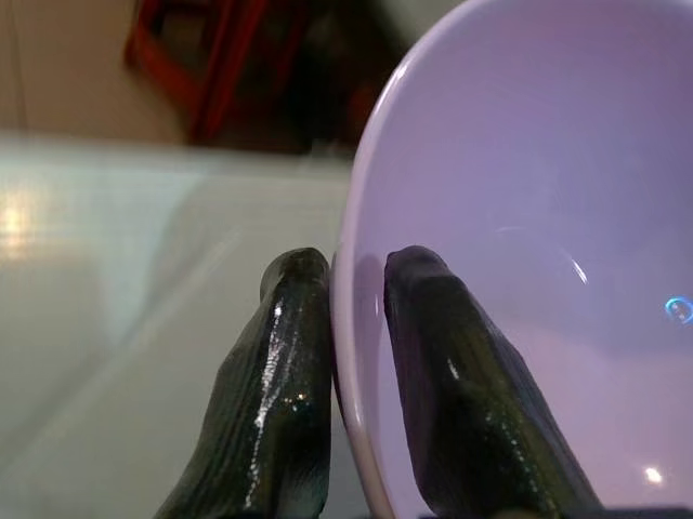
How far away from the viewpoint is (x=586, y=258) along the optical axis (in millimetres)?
149

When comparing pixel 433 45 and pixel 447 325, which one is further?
pixel 433 45

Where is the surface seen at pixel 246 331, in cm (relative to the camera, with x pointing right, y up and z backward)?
(-1.6, -1.2, -6.8)

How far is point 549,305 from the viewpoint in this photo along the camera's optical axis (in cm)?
14.6

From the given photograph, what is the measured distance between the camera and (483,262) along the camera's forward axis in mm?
136

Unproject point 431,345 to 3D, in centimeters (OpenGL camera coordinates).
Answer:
(1.3, -1.4, -6.5)

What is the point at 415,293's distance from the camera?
0.07 meters

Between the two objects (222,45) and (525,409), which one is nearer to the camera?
(525,409)

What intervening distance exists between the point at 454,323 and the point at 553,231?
9.8 cm

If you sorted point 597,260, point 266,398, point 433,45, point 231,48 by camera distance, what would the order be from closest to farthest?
point 266,398, point 433,45, point 597,260, point 231,48

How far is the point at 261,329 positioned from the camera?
0.07 meters

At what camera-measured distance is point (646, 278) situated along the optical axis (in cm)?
15.0

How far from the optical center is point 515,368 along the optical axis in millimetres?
62

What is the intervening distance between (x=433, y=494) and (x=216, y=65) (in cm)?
92.4

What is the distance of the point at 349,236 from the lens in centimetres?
8.4

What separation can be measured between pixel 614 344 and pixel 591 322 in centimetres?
1.1

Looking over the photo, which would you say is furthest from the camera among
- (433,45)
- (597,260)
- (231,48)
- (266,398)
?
(231,48)

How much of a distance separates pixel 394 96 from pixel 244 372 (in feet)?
0.19

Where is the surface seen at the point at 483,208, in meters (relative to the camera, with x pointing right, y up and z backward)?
(0.042, 0.014, -0.134)

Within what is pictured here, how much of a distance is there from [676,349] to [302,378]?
14.6cm

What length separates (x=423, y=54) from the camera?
0.09 meters
